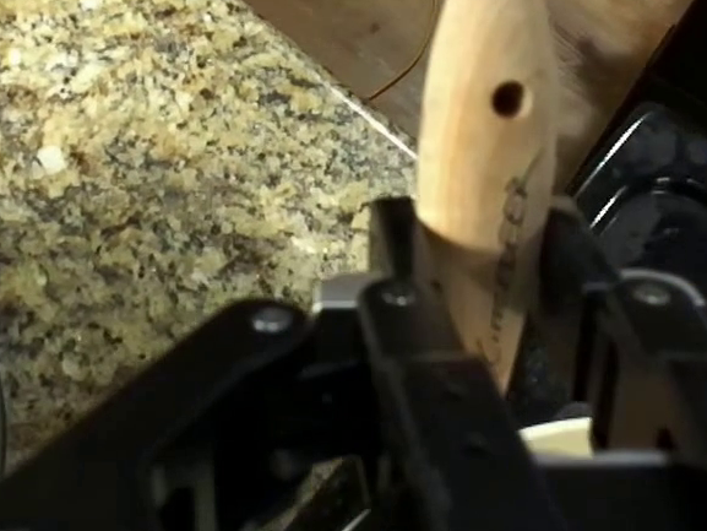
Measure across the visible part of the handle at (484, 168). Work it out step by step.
True size ≈ 2.2 cm
Opposite edges: (418, 166), (553, 171)
Size in pixels = √((553 − 418)² + (171 − 166)²) = 135 px
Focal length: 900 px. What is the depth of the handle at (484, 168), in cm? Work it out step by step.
Distance = focal length × true size / size in pixels = 900 × 2.2 / 135 = 14.7 cm
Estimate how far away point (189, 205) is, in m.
0.45
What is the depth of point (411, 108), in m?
1.39
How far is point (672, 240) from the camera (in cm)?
38.1
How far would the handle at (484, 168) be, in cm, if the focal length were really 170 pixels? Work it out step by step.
Distance = focal length × true size / size in pixels = 170 × 2.2 / 135 = 2.8 cm
